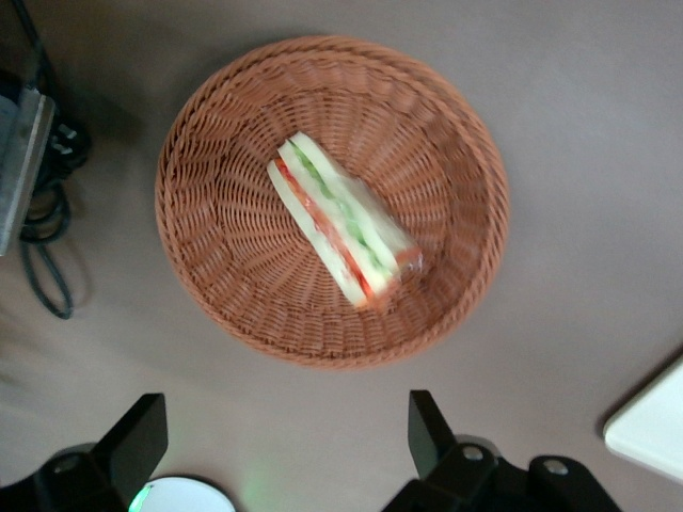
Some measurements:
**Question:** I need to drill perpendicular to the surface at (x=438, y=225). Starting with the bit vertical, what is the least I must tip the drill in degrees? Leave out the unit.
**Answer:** 3

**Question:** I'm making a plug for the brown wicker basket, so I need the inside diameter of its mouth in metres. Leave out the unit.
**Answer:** 0.27

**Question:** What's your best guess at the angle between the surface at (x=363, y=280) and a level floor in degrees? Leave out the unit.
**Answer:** 31

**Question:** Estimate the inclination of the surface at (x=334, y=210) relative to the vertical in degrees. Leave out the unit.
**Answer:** 43

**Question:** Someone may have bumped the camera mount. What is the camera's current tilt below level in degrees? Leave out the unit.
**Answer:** 64

